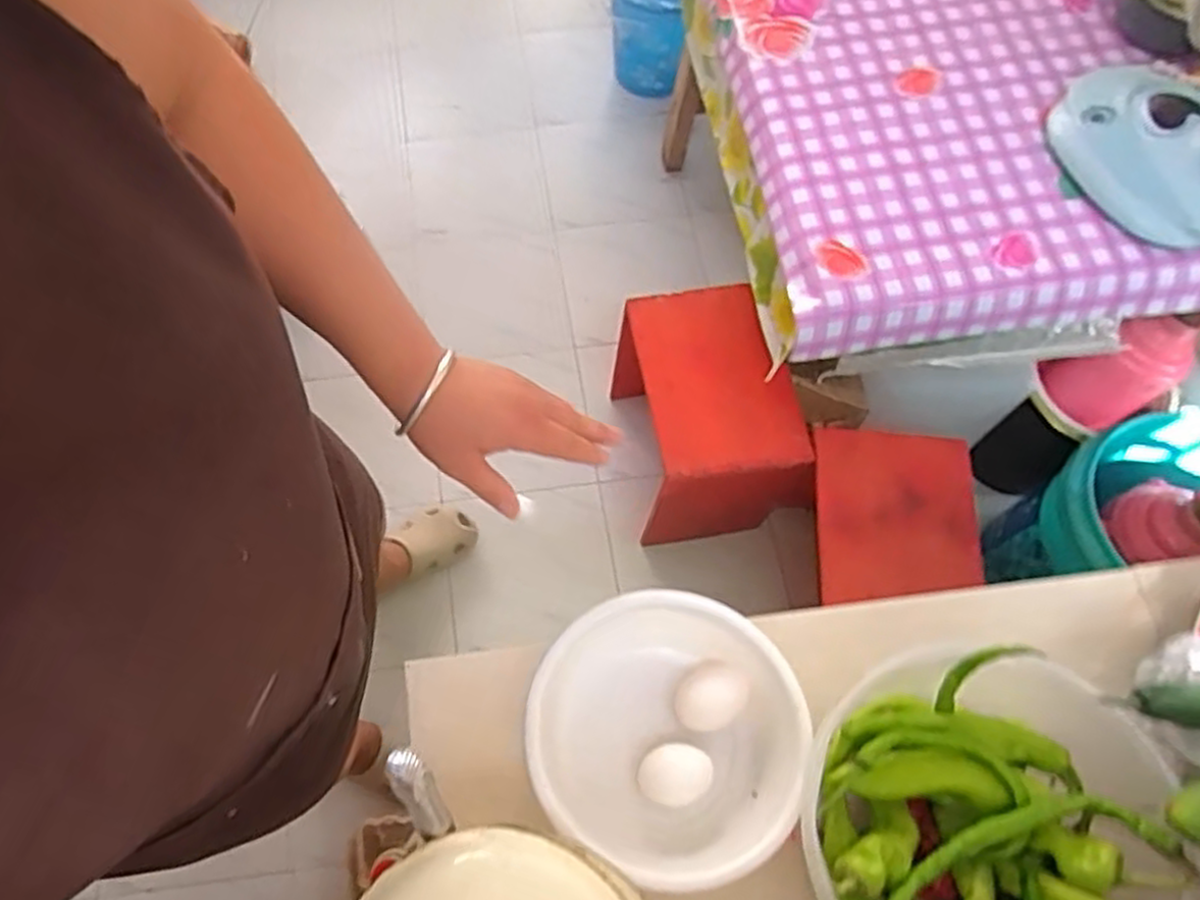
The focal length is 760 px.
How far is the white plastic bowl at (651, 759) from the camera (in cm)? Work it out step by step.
Endpoints: (666, 590), (666, 894)
True size ≈ 21.7 cm
Apparent size = 894 - 590 = 304 px
Distance = focal length · true size / apparent size = 760 · 21.7 / 304 = 54.2 cm
